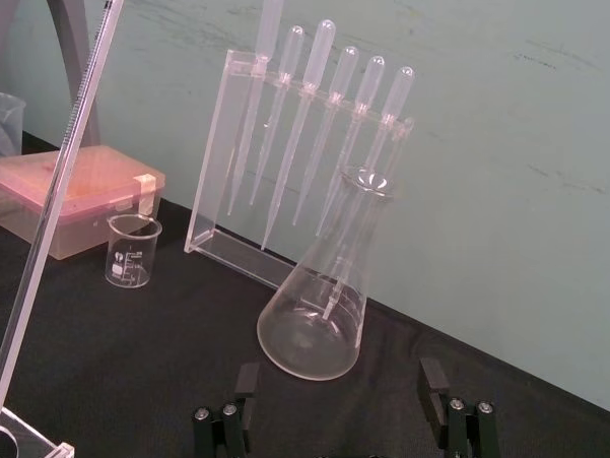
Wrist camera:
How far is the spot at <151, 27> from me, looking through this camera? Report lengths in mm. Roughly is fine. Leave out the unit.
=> 706
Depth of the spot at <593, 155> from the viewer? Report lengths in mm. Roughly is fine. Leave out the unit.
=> 527
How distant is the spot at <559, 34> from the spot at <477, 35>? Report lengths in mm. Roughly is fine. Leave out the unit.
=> 99
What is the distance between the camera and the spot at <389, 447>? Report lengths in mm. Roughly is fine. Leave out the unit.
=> 270
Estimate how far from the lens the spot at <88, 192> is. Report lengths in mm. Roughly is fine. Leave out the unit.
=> 331
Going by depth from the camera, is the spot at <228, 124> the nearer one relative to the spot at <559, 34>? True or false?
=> true
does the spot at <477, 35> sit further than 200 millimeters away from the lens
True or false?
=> true
